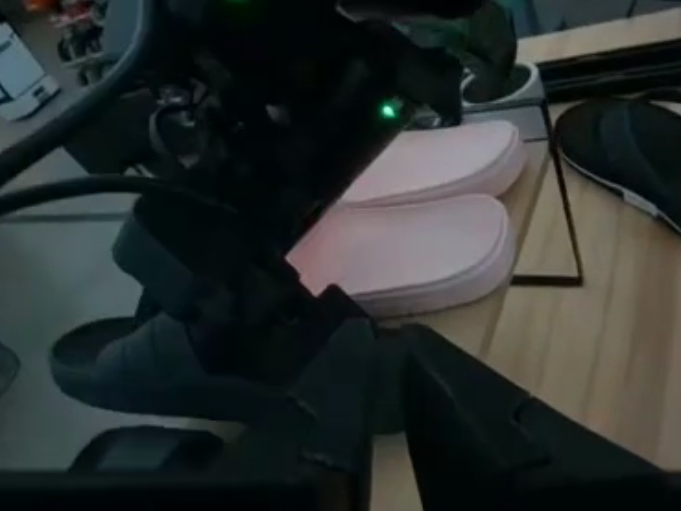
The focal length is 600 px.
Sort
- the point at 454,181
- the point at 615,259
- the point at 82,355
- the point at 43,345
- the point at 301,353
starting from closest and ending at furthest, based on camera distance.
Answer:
1. the point at 301,353
2. the point at 82,355
3. the point at 454,181
4. the point at 615,259
5. the point at 43,345

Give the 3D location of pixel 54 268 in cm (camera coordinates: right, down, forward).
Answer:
(-150.2, 6.7, 310.0)

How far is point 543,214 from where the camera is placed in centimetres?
61.2

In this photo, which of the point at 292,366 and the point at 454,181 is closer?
the point at 292,366

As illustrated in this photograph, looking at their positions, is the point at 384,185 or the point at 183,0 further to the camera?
the point at 384,185

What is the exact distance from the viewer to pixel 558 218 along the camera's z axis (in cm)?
59.9

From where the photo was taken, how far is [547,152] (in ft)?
1.468

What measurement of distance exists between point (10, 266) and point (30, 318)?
28.21 inches

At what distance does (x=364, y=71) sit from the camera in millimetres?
237

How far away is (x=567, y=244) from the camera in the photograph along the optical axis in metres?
0.569

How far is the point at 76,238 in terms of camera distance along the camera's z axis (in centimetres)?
323.3

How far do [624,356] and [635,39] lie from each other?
490 mm

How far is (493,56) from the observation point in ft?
2.075

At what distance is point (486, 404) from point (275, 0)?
0.178 meters

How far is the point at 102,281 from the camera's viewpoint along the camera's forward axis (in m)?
2.769

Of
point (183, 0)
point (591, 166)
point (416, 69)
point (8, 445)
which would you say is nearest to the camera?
point (183, 0)

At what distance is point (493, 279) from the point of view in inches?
14.27

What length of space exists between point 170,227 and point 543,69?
2.219ft

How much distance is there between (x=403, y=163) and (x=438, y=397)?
1.281 feet

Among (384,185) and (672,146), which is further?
(672,146)

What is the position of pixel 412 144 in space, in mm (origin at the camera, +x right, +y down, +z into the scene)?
(56, -87, 471)

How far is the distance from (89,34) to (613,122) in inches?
126.23

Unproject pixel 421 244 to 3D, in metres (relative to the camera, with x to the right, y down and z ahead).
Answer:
(0.052, -0.007, 0.385)
